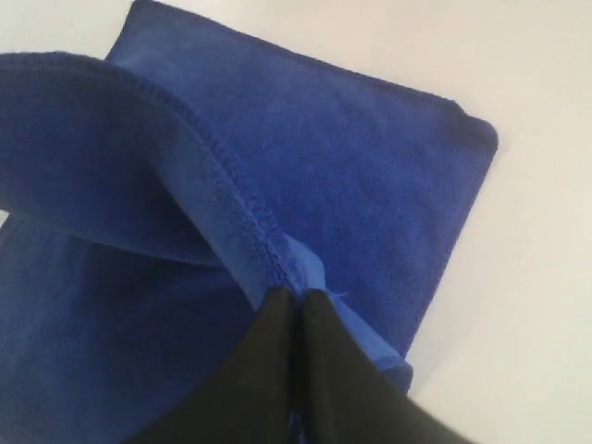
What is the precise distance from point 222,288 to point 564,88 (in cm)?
24.3

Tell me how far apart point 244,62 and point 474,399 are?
26.5 centimetres

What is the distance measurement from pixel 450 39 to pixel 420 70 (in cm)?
2.9

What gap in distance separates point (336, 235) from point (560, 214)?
130 mm

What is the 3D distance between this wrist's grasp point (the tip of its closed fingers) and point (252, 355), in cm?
3.8

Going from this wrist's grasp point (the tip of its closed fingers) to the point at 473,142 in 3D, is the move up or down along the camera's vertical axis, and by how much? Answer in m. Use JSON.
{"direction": "up", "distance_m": 0.069}

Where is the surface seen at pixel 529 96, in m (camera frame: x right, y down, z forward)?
(0.147, -0.067, 0.288)

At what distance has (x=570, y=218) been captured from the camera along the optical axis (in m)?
0.26

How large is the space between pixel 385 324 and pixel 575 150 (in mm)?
153

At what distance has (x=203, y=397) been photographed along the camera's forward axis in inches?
2.74

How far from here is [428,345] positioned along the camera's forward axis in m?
0.26

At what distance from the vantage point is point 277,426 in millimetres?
62

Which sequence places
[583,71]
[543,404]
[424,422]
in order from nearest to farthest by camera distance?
[424,422] < [543,404] < [583,71]

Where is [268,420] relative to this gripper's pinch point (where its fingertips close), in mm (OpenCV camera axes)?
(-3, -2, -57)

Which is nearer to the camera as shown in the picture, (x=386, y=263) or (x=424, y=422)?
(x=424, y=422)

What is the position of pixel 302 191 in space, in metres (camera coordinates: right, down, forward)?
(0.005, -0.008, 0.299)

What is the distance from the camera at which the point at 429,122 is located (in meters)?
0.29

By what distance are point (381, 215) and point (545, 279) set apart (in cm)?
9.7

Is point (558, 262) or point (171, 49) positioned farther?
point (171, 49)

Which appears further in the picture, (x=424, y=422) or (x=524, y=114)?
(x=524, y=114)

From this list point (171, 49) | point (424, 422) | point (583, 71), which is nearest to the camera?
point (424, 422)

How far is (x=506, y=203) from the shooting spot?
0.898 ft

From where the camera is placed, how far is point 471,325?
0.26m

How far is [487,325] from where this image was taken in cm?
25.8

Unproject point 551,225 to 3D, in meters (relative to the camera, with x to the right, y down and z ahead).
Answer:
(0.148, 0.013, 0.265)

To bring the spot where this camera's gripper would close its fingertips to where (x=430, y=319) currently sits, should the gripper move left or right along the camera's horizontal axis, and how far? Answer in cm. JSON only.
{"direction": "right", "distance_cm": 7.9}

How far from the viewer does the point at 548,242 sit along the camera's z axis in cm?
26.3
